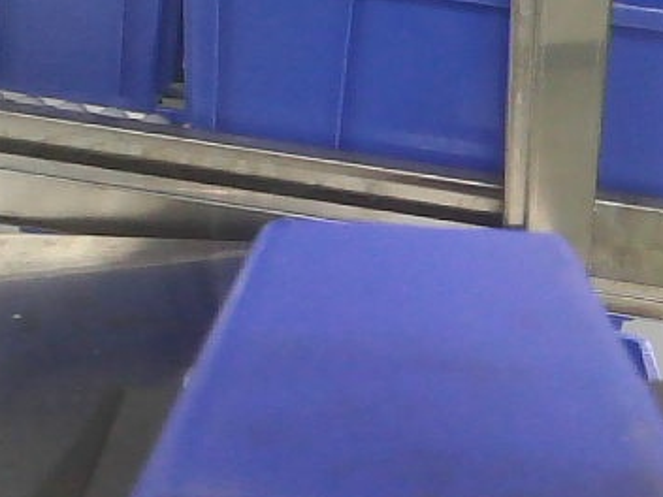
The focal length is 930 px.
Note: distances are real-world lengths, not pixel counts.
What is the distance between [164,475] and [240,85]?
67.2cm

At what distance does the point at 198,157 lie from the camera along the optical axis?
0.726m

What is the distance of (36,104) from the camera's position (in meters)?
0.769

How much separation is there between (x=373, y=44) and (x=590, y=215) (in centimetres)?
20.5

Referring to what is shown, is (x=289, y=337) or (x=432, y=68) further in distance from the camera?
(x=432, y=68)

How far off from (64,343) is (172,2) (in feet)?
1.063

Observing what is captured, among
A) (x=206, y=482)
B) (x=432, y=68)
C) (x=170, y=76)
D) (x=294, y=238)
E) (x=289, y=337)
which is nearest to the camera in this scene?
(x=206, y=482)

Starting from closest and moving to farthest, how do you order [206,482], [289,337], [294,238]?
[206,482], [289,337], [294,238]

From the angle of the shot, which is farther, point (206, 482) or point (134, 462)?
point (134, 462)

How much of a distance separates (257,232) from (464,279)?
61.0 cm

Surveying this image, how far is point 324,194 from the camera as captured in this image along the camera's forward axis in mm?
727

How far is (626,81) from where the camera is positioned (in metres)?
0.673

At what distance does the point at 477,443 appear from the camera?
77mm

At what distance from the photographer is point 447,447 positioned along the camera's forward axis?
77 mm

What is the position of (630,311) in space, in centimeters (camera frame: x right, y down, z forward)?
(23.0, 4.9, 71.0)

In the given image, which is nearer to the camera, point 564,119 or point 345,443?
point 345,443

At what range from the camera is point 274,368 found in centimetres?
8.8

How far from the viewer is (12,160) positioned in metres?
0.725

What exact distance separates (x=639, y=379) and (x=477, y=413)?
0.018 meters

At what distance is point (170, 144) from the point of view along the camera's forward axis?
725 mm

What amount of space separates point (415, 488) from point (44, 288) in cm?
60.1

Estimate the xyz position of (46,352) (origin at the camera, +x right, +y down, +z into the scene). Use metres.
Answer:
(-0.168, 0.061, 0.574)

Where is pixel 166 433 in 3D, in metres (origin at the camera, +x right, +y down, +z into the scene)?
(-0.014, 0.015, 0.080)
